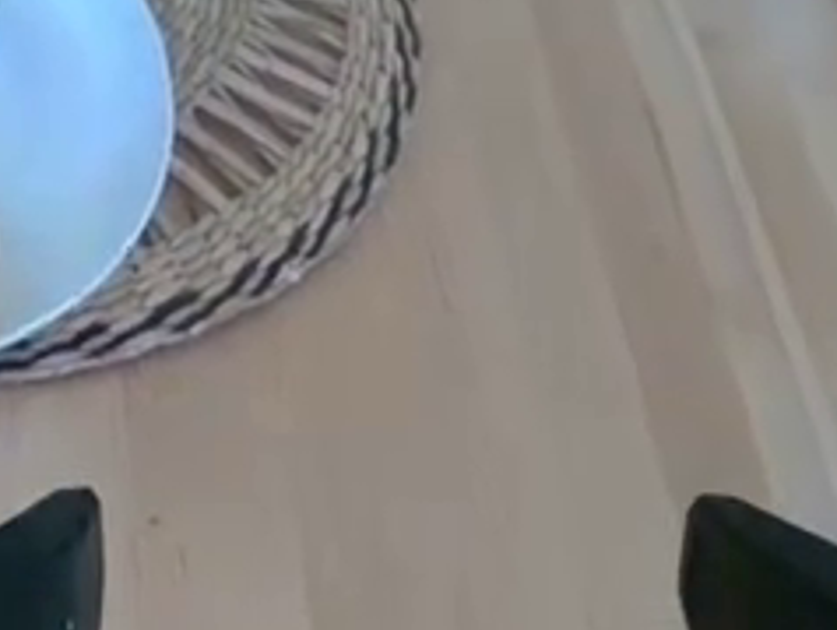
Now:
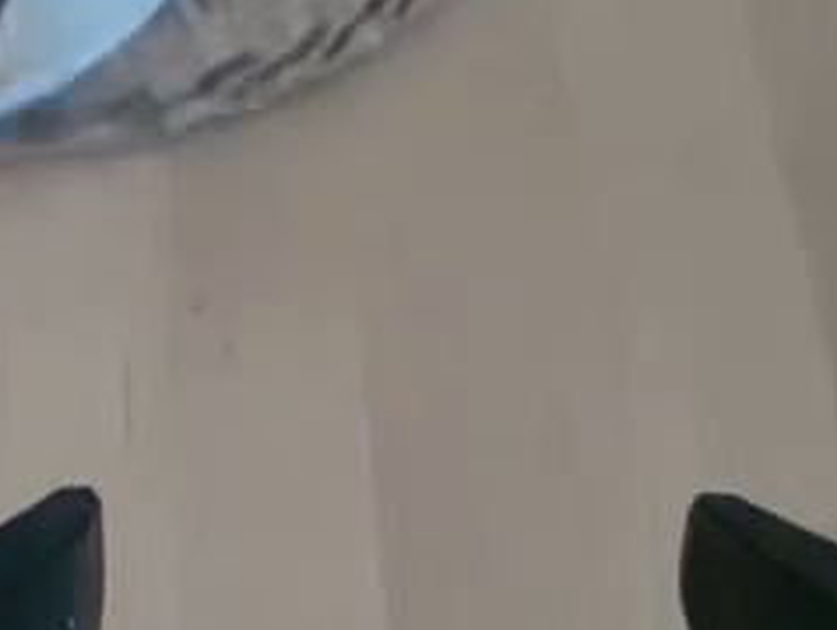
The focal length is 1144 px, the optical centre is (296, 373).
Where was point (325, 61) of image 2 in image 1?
[254, 294]
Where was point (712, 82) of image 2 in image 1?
[573, 303]
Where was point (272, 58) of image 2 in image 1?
[211, 293]
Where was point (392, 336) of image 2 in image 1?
[326, 540]
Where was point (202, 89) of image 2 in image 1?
[151, 322]
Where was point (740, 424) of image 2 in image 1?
[621, 604]
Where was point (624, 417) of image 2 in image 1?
[526, 603]
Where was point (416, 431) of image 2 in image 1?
[353, 626]
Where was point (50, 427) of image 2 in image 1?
out of view
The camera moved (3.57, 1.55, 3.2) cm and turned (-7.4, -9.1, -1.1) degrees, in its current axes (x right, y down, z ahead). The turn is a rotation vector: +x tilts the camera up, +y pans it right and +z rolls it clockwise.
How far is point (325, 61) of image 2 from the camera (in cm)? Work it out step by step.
In image 1: (254, 294)
Lens distortion: small
With the camera's turn undone = (254, 294) rotated by (7.4, 9.1, 1.1) degrees = (441, 143)
Shift in x = 441 - 325 = 116 px
Pixels from centre = 441 - 296 = 145 px
Depth = (focal length × move right - pixels from centre × move ahead) / shift = (1144 × 3.57 - 145 × 3.2) / 116 = (4084.08 - 464) / 116 = 3620.08 / 116 = 31.2 cm
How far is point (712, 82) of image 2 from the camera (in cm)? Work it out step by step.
In image 1: (573, 303)
Lens distortion: small
With the camera's turn undone = (573, 303) rotated by (7.4, 9.1, 1.1) degrees = (785, 152)
Shift in x = 785 - 712 = 73 px
Pixels from centre = 785 - 296 = 489 px
Depth = (focal length × move right - pixels from centre × move ahead) / shift = (1144 × 3.57 - 489 × 3.2) / 73 = (4084.08 - 1564.8) / 73 = 2519.28 / 73 = 34.5 cm
